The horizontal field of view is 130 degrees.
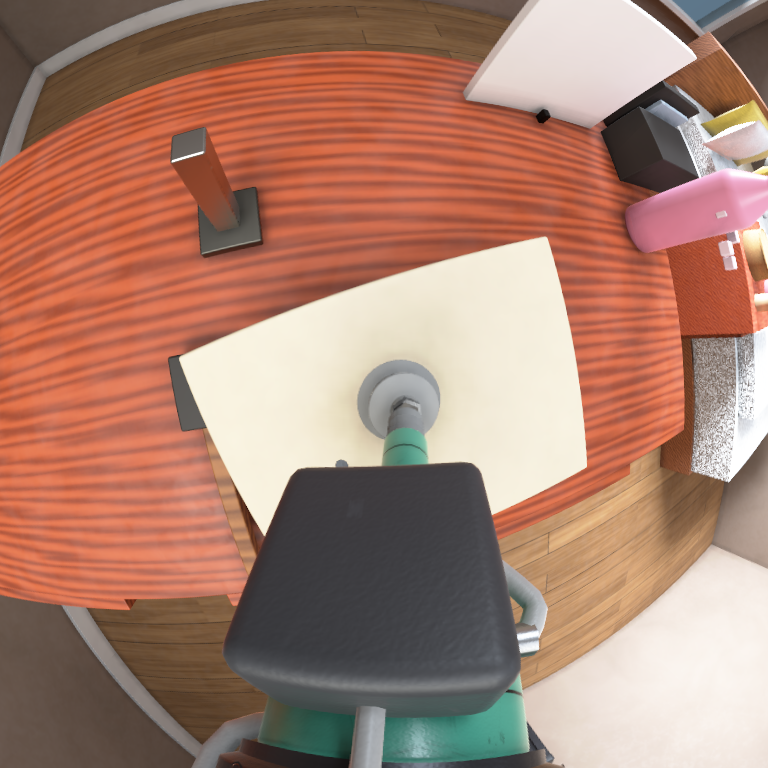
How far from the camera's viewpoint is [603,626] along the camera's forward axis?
1.52 meters

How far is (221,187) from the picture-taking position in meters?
0.18

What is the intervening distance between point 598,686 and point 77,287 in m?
2.78

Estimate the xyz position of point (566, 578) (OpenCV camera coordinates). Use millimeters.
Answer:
(936, 998, 1363)

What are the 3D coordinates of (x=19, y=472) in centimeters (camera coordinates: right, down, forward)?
(-41.6, 10.1, 21.4)

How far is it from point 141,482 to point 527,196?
1.637 feet

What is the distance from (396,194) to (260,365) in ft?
0.73

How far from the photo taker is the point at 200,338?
26.0 cm

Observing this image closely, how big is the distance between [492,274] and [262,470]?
0.17 metres

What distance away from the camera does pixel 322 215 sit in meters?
0.28

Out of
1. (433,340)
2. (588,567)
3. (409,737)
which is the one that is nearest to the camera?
(409,737)

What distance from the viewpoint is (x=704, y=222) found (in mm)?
236

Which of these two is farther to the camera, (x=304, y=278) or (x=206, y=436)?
(x=304, y=278)

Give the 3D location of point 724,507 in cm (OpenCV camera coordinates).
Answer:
(302.6, 109.8, 176.5)

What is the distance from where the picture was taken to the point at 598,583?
4.712 ft

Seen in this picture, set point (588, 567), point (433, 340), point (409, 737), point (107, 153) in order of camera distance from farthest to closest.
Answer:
point (588, 567) > point (107, 153) > point (433, 340) > point (409, 737)

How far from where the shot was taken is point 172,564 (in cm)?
26.2

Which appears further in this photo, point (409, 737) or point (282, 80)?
point (282, 80)

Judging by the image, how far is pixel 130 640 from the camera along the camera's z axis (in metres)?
0.92

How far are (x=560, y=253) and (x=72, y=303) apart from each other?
0.52 m

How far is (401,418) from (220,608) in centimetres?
139.0

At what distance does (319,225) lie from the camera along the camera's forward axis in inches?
10.82
